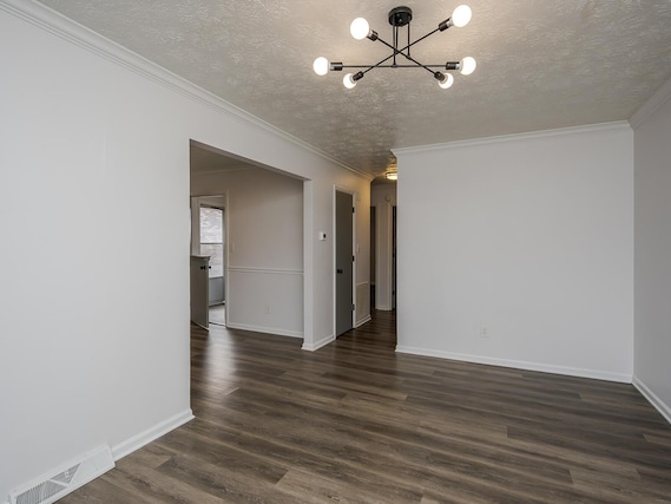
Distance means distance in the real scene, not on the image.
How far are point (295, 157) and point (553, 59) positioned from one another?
8.24ft

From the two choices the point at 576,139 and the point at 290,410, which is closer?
the point at 290,410

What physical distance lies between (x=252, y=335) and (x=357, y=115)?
132 inches

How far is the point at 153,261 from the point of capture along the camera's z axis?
93.1 inches

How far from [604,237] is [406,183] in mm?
2085

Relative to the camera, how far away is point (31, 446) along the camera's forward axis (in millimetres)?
1750

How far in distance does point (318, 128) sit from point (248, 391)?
260cm

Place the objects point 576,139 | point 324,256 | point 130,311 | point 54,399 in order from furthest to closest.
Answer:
point 324,256, point 576,139, point 130,311, point 54,399

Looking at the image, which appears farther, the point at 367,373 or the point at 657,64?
the point at 367,373

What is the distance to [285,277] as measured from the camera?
198 inches

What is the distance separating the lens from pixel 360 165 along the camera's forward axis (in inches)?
206

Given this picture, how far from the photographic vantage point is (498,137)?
151 inches

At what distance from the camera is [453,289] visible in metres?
4.12

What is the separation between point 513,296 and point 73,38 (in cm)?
422

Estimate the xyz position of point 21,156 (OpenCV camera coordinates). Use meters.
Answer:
(-1.54, -0.47, 1.70)

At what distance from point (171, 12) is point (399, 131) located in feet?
7.83

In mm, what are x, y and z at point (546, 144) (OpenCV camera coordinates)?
(2189, -1115, 3685)

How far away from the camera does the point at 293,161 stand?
3.91 m

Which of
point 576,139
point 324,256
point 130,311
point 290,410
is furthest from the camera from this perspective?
point 324,256

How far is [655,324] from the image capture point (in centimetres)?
297

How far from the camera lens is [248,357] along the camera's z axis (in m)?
4.10

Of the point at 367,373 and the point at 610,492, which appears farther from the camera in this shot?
the point at 367,373

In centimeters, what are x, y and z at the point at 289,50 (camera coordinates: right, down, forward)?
(-28, -122, 211)
